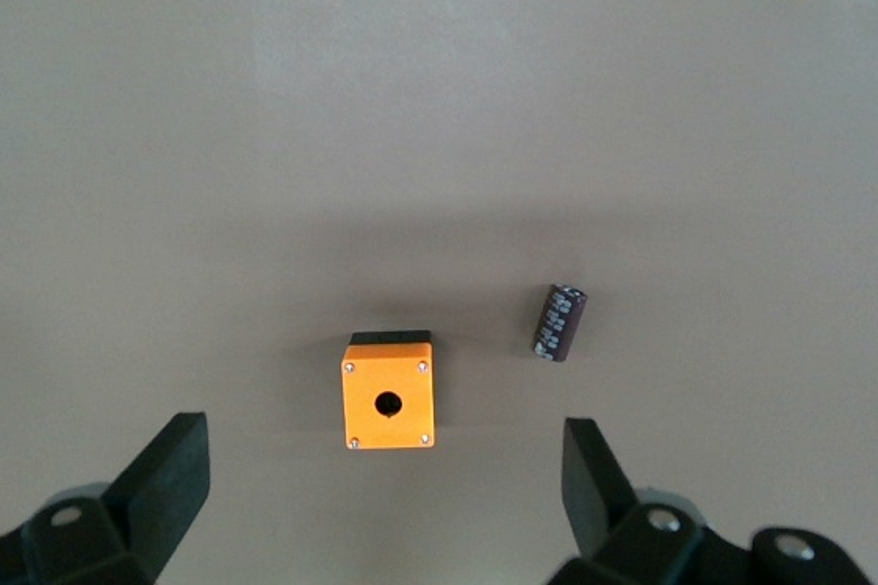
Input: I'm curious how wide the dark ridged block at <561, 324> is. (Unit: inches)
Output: ~1.2 in
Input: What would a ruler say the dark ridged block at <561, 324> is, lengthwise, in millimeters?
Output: ~65 mm
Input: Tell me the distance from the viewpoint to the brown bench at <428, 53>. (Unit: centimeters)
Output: ~50.0 cm
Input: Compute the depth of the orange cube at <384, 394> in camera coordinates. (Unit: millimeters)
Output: ~494 mm
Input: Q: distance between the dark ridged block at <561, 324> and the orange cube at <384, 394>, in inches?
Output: ~6.2 in
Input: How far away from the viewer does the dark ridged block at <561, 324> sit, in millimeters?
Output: ~511 mm
